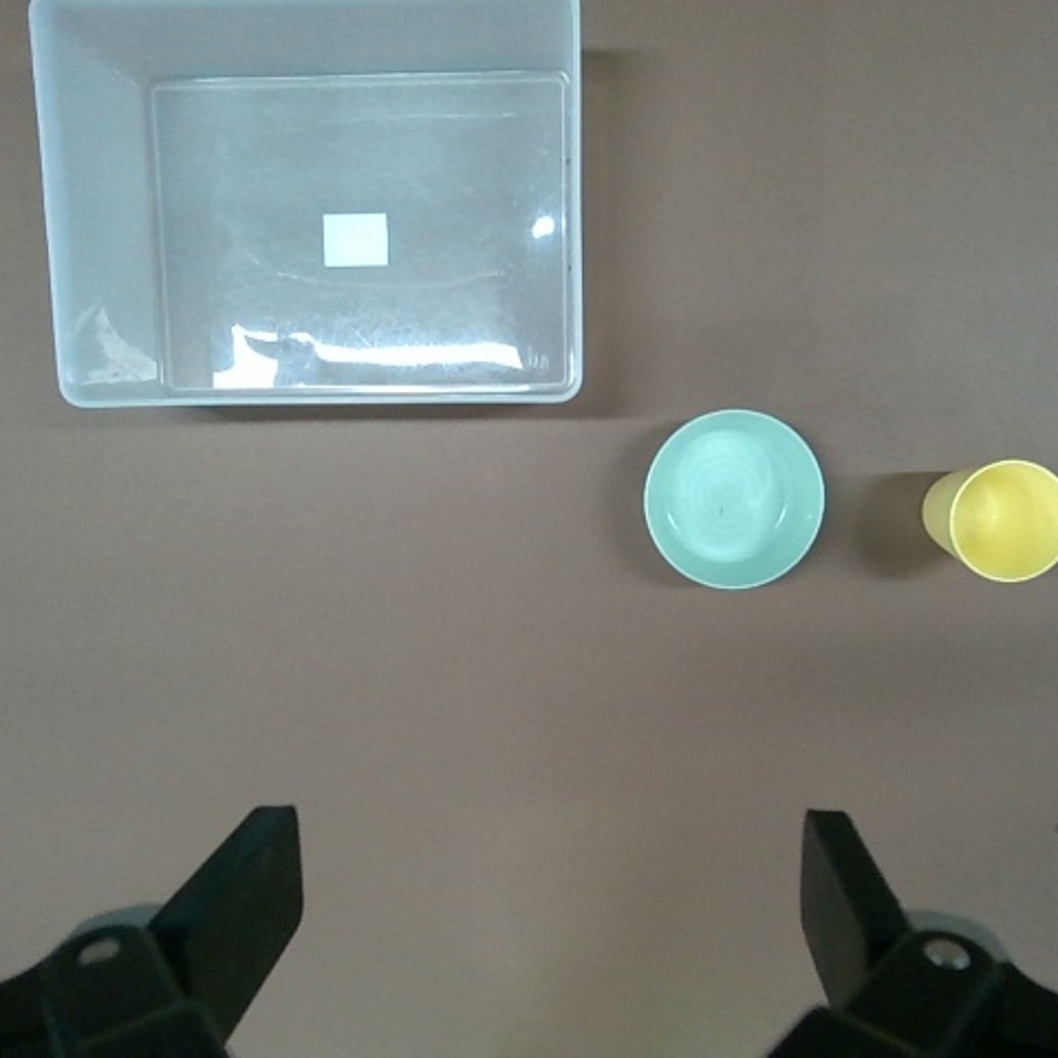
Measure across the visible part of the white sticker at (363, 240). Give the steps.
True span: about 4.4 cm
Edges: (325, 240), (386, 240)
Apparent span = 386 - 325 = 61 px
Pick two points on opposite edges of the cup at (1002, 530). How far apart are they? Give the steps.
True span: about 8.0 cm
Edges: (987, 466), (1014, 580)
Apparent span = sqrt((1014 - 987)^2 + (580 - 466)^2) = 117 px
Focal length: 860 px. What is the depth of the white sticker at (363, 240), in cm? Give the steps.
Depth = focal length * true span / apparent span = 860 * 4.4 / 61 = 62.0 cm
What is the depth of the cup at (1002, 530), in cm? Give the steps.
Depth = focal length * true span / apparent span = 860 * 8.0 / 117 = 58.8 cm
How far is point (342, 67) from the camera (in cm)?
57.4
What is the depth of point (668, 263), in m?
0.595
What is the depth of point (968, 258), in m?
0.591
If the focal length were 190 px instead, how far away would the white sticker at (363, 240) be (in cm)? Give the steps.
Depth = focal length * true span / apparent span = 190 * 4.4 / 61 = 13.7 cm
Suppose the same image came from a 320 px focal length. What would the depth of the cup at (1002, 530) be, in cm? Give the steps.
Depth = focal length * true span / apparent span = 320 * 8.0 / 117 = 21.9 cm
